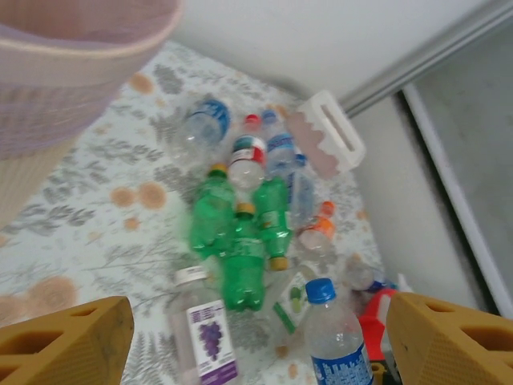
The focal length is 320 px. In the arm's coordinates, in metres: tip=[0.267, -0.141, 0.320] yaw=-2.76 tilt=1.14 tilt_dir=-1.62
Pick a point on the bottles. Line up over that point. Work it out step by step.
Bottles: at (240, 273)
Going straight down, the gripper lands at: (46, 356)
Offset right in the picture: about 0.202 m
Offset up in the picture: about 0.108 m
Picture right, in the arm's axes = (cos(yaw), sin(yaw)) = (cos(-2.76), sin(-2.76)) = (-0.928, -0.372)
Picture up, in the arm's axes = (-sin(yaw), cos(yaw)) = (0.372, -0.928)
Move = offset right * picture right + offset up * picture up = 0.202 * (-0.928, -0.372) + 0.108 * (0.372, -0.928) = (-0.147, -0.175) m
Target = tip + move = (0.267, -0.141) + (-0.147, -0.175) = (0.120, -0.316) m
Length of the move = sqrt((-0.147)^2 + (-0.175)^2) = 0.229 m
Lined up to begin with (within 0.02 m)? 0.229 >= 0.02, so no
